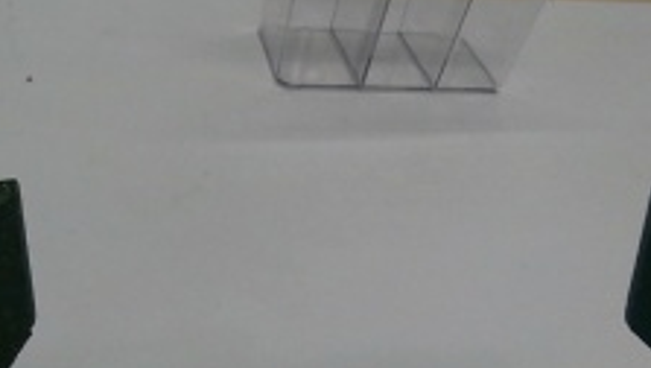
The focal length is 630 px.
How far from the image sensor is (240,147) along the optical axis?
0.27 meters

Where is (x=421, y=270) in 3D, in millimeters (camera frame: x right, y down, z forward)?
(36, 33, 241)

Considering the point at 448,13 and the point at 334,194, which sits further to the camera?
the point at 448,13

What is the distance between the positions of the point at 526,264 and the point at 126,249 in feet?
0.51

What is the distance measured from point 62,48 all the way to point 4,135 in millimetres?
69

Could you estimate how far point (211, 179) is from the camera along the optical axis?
253 mm

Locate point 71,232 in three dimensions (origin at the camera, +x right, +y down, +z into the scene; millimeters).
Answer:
(-90, 17, 218)

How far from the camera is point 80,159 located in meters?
0.25

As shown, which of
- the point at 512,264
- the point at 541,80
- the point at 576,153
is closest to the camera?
the point at 512,264

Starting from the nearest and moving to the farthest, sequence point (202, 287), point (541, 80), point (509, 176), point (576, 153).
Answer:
point (202, 287) → point (509, 176) → point (576, 153) → point (541, 80)

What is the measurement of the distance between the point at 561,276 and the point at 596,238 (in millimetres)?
34

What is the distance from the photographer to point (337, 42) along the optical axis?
0.30 metres

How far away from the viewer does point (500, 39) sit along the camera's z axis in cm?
32.2

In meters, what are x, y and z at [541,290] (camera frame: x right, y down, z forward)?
(0.083, 0.041, 0.248)

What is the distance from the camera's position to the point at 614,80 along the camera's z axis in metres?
0.39

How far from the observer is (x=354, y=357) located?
0.676 ft

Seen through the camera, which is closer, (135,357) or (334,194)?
(135,357)

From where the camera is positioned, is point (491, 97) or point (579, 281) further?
point (491, 97)

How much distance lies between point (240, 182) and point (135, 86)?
76 millimetres

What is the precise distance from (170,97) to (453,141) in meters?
0.14

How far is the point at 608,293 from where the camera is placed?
0.26 metres

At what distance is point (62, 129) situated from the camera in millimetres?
256

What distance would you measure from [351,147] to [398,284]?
0.08 meters
